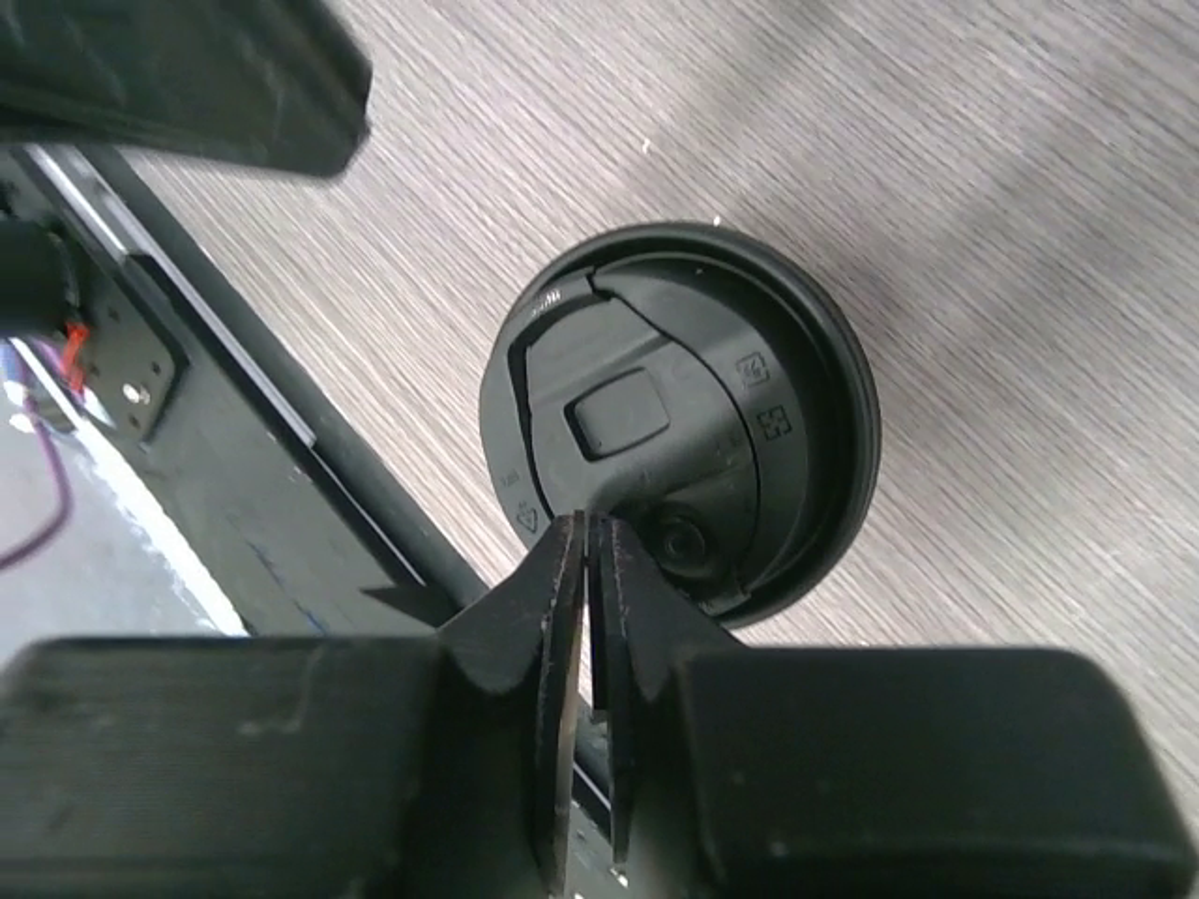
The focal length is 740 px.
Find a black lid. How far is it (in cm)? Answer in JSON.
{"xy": [677, 383], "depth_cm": 13.7}
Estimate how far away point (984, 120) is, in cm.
19.3
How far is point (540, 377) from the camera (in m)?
0.152
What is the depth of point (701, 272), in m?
0.137
